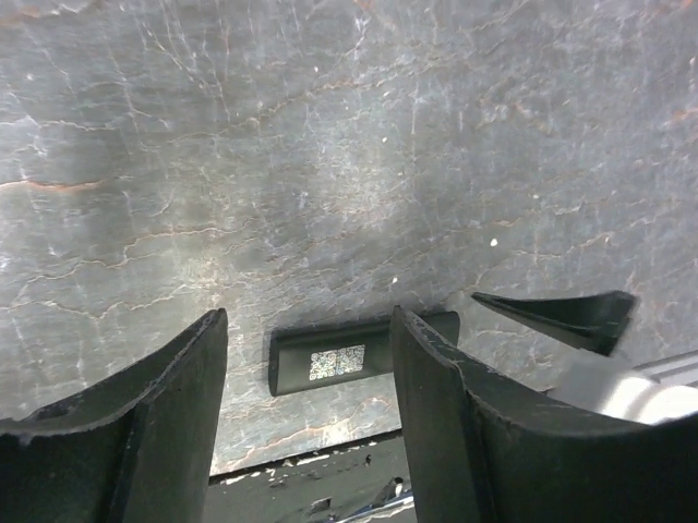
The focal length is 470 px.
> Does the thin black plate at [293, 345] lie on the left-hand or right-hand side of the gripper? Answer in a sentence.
With the gripper as reference, the thin black plate at [293, 345] sits to the left.
